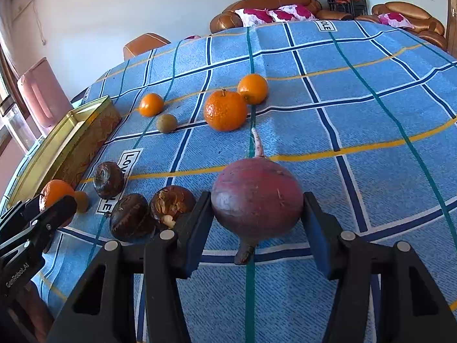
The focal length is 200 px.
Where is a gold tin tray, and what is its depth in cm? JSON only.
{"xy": [97, 115], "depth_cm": 24.6}
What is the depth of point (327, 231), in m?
0.076
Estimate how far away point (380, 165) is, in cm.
14.3
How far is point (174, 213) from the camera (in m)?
0.126
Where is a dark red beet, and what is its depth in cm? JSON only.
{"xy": [257, 200], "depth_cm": 9.3}
